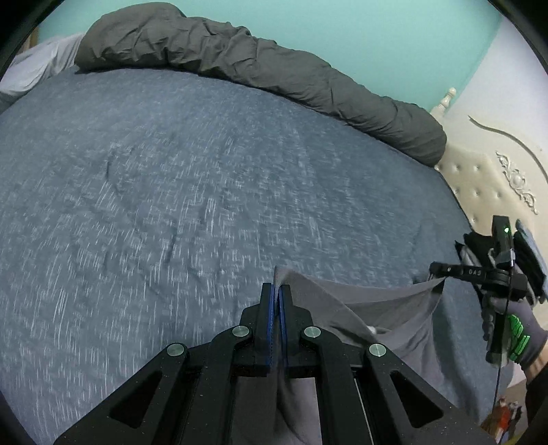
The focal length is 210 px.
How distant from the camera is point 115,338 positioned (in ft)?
0.399

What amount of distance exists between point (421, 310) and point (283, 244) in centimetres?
22.3

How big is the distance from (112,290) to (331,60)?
1120mm

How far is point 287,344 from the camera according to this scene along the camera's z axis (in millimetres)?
75

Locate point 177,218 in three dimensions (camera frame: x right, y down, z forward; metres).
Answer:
(-0.102, -0.017, 0.210)

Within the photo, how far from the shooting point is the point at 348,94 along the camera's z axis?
0.627 meters

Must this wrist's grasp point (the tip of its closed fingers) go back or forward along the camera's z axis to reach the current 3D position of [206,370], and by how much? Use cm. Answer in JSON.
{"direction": "back", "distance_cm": 7.5}

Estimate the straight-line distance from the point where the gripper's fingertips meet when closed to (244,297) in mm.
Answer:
71

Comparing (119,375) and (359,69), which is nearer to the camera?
(119,375)

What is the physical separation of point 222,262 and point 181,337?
8.3cm

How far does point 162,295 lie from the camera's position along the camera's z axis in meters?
0.161

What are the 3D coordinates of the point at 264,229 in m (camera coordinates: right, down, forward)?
(-0.010, -0.006, 0.250)

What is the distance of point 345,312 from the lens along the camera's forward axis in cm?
16.8

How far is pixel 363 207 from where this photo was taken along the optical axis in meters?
0.376

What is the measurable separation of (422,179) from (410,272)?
63.6 centimetres

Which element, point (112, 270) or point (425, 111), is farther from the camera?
point (425, 111)

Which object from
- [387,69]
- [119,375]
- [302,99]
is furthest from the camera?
[387,69]

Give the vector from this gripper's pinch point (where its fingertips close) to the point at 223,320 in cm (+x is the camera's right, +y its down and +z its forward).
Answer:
(-4.3, 4.0, 4.1)

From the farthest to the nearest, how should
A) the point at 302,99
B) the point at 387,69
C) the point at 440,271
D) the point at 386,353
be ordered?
the point at 387,69
the point at 302,99
the point at 440,271
the point at 386,353

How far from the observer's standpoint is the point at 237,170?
0.960 feet

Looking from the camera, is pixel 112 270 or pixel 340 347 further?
pixel 112 270

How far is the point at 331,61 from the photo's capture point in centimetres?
71.6

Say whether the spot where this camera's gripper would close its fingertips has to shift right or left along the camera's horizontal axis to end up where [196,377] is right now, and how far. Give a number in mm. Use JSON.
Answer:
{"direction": "left", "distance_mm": 28}

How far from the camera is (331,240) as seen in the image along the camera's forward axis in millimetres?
285

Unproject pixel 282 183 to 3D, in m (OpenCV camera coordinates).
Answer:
(0.014, -0.079, 0.317)

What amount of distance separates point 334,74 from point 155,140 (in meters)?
0.733

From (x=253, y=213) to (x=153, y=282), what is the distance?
0.472 ft
